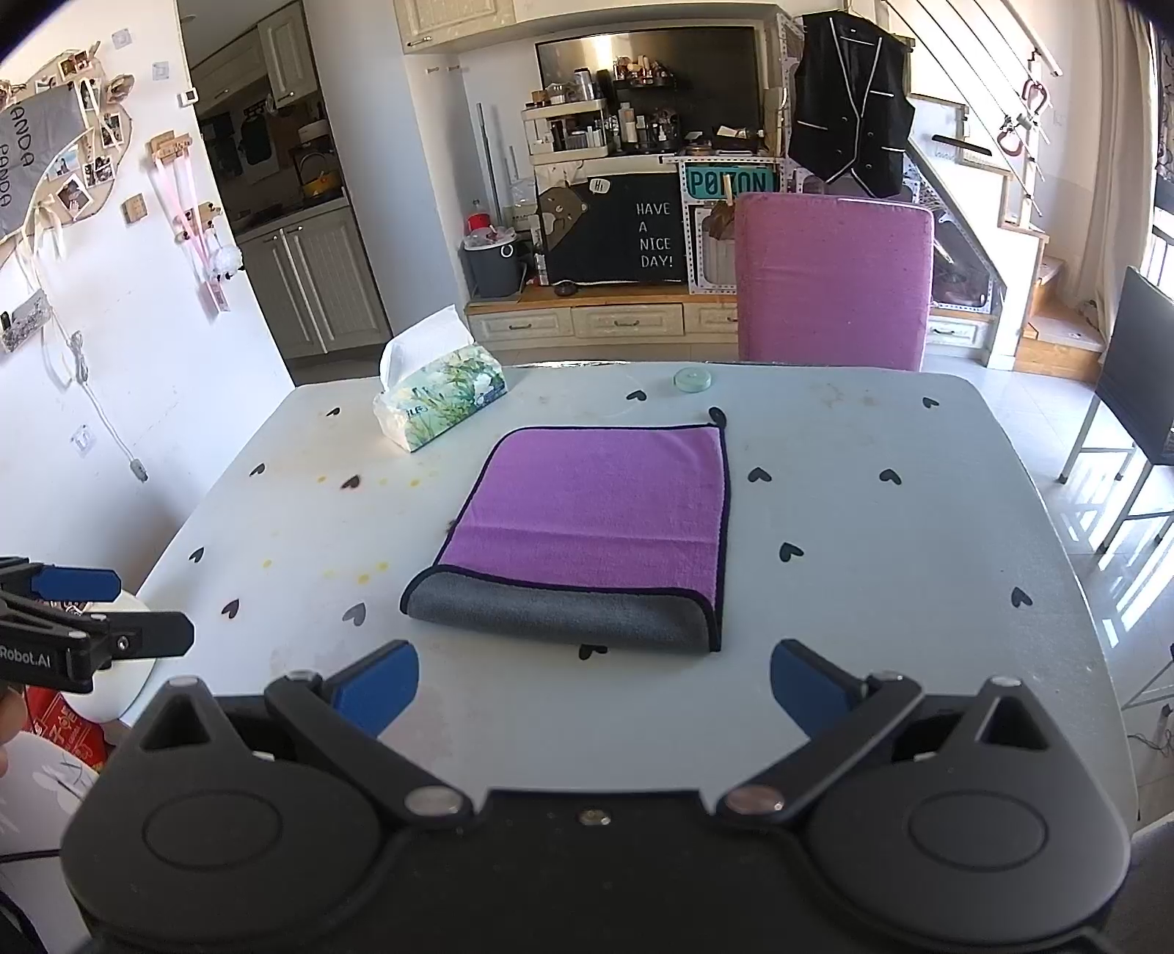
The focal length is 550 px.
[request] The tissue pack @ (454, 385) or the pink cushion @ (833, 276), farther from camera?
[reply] The pink cushion.
